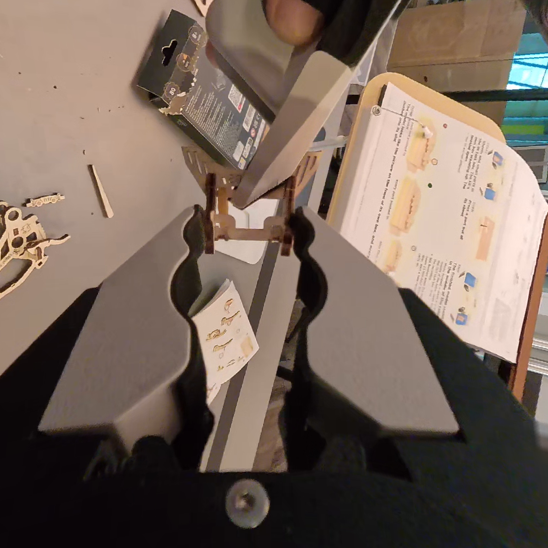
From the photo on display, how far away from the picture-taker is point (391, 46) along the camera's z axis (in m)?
3.157

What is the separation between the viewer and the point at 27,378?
6.9cm

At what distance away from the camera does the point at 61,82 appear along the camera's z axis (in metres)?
0.283

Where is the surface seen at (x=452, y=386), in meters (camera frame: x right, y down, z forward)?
(0.033, 0.020, 0.074)

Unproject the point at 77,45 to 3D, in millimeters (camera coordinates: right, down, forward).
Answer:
(-164, -192, 286)

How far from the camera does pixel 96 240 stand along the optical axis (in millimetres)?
347

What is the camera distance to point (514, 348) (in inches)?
25.44

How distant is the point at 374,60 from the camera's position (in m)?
2.959

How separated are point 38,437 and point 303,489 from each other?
4.3 centimetres

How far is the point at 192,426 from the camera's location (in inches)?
18.65

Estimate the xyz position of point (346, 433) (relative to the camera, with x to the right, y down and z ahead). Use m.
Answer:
(0.013, 0.028, 0.071)

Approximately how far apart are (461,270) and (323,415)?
49.7 centimetres

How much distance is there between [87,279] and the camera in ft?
1.143

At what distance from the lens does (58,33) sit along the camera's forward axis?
271 millimetres
